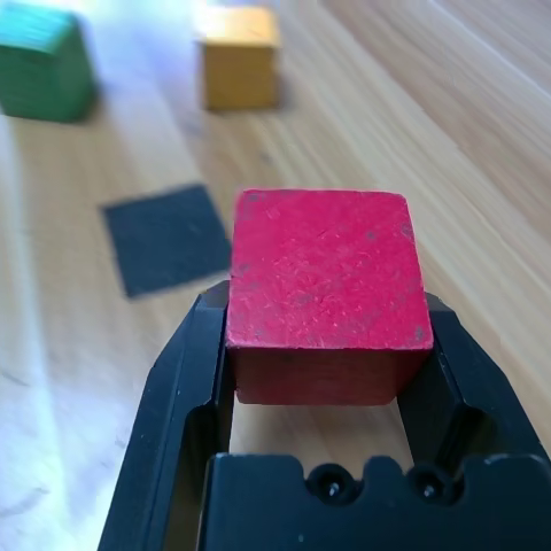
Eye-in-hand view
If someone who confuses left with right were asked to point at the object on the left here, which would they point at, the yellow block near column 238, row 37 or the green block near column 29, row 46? The yellow block
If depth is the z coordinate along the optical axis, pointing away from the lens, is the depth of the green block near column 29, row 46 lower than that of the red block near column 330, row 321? No
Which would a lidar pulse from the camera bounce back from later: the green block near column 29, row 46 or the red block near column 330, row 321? The green block
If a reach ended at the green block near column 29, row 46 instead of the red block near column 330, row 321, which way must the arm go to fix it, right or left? Right
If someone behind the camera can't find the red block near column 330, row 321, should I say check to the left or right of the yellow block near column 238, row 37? Right
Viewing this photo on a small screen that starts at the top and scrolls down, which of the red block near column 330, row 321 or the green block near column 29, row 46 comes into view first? The green block
